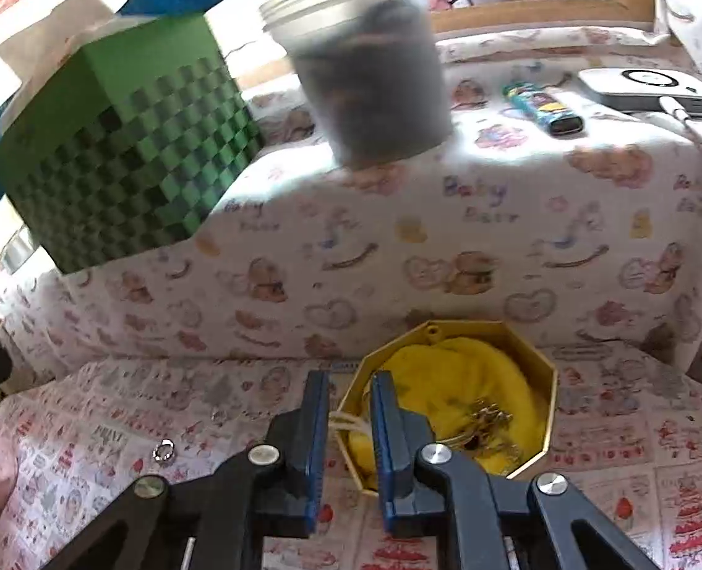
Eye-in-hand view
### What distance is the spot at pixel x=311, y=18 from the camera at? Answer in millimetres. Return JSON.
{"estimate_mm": 146}

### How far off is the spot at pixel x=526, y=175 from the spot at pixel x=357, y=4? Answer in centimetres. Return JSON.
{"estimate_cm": 11.4}

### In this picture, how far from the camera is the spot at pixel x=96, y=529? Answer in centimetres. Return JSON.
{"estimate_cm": 4.9}

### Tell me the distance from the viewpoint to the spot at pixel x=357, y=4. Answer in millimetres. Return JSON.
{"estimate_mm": 140}

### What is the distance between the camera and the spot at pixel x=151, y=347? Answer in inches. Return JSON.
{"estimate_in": 13.9}

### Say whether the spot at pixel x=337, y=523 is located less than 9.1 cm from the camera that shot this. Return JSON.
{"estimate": false}

